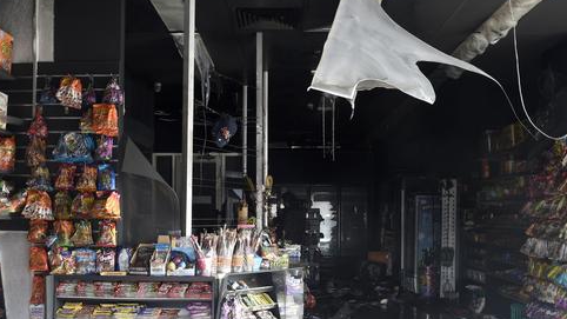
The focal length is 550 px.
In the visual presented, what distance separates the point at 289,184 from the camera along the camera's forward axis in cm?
1398

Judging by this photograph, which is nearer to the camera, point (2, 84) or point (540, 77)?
point (2, 84)

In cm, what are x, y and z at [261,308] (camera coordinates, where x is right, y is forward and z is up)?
(-20, 497, -135)

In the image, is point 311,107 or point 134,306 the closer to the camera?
point 134,306

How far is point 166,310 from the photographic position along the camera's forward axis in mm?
4249

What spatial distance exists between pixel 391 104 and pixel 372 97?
548 mm

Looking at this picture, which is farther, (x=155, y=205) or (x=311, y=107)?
(x=311, y=107)

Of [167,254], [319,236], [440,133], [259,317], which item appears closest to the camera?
[167,254]

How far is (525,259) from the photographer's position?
7213 mm

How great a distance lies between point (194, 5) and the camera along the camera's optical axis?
16.4 feet

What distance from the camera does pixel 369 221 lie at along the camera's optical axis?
14.0 metres

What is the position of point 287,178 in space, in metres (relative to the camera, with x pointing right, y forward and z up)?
(0.10, 13.98, -0.48)

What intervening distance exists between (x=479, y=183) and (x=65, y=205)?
687 centimetres

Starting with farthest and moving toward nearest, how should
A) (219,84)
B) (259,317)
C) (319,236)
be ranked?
(319,236) > (219,84) > (259,317)

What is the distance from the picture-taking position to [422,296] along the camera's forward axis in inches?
400

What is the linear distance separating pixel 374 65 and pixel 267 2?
9.32ft

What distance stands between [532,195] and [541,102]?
114 cm

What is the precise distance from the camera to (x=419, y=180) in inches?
436

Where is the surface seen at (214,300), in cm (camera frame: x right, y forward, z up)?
(-52, 416, -107)

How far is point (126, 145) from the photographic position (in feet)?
14.9

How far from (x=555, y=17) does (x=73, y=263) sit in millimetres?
4910

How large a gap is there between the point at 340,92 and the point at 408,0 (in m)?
2.99

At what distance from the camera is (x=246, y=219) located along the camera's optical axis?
20.5ft
